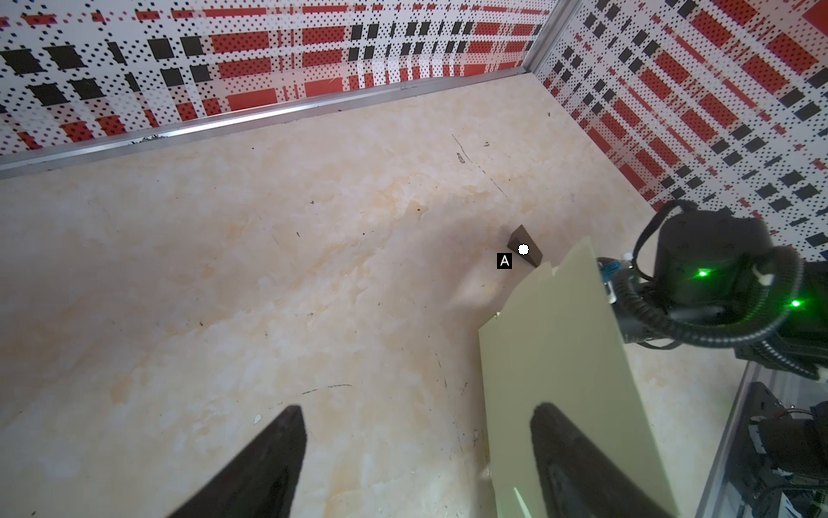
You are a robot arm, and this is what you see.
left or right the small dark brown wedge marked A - Right.
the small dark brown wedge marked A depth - 0.44 meters.
